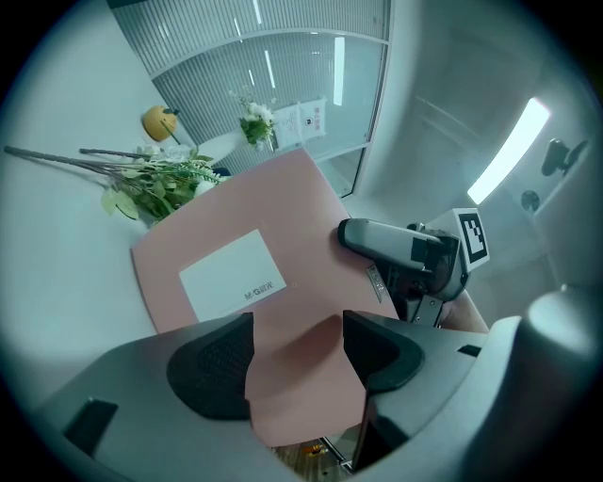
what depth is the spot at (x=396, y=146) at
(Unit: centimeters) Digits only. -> 164.6
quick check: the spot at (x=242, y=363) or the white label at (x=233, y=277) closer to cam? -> spot at (x=242, y=363)
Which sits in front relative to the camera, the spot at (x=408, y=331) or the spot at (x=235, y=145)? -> spot at (x=408, y=331)
